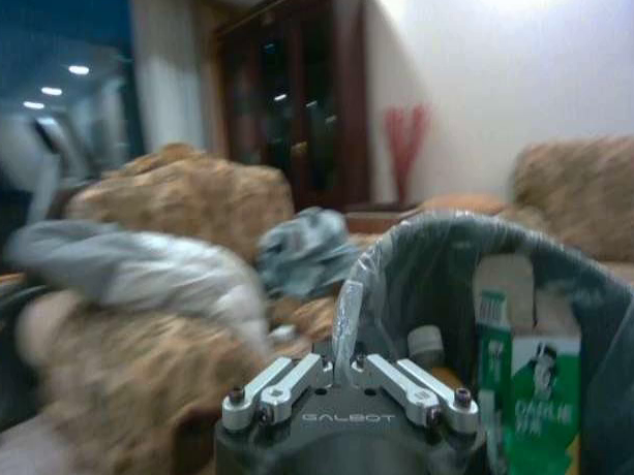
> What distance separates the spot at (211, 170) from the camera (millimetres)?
It's roughly 1467 mm from the lens.
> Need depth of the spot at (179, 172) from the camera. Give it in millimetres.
It's roughly 1367 mm from the lens.
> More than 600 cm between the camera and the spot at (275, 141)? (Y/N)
N.
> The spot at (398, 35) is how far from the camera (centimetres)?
The depth is 272.7 cm.
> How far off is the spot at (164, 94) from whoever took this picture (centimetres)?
Somewhere near 322.4 cm.
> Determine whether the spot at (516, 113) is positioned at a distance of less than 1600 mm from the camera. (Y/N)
N.
